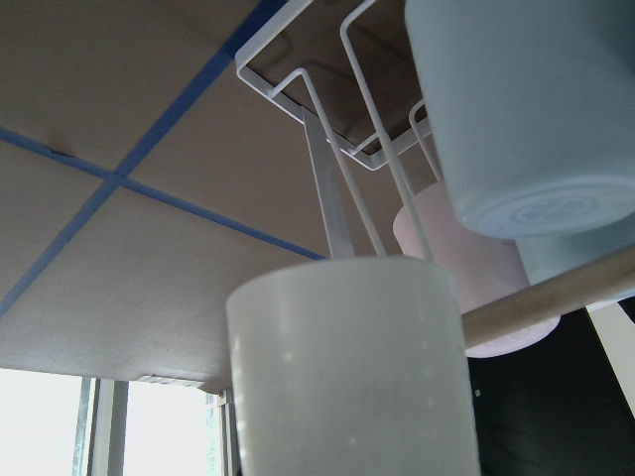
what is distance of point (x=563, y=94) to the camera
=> 115 mm
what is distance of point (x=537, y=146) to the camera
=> 117 mm
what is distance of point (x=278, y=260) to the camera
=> 446 mm
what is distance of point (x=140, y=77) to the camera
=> 255 mm
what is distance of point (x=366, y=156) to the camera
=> 334 mm
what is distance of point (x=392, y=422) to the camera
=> 97 mm
